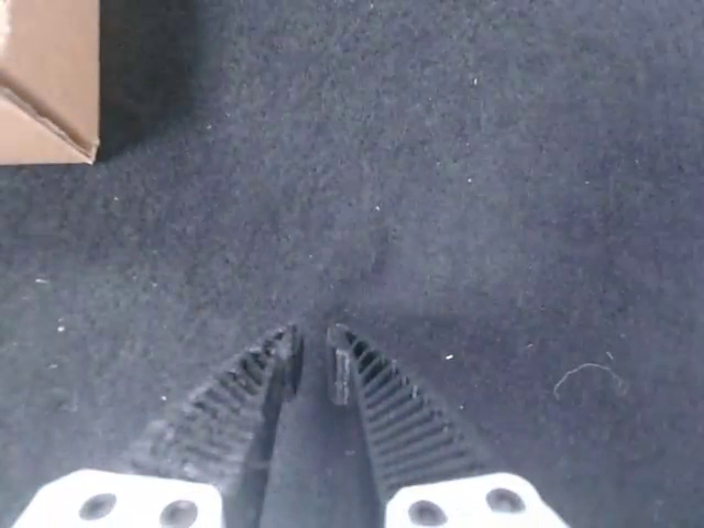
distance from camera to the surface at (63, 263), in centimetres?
13.6 centimetres
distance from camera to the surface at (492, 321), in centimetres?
14.6 centimetres
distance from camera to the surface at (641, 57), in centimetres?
16.5 centimetres
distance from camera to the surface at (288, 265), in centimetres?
14.3 centimetres
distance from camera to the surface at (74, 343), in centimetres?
13.4 centimetres
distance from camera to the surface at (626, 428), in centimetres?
14.3 centimetres
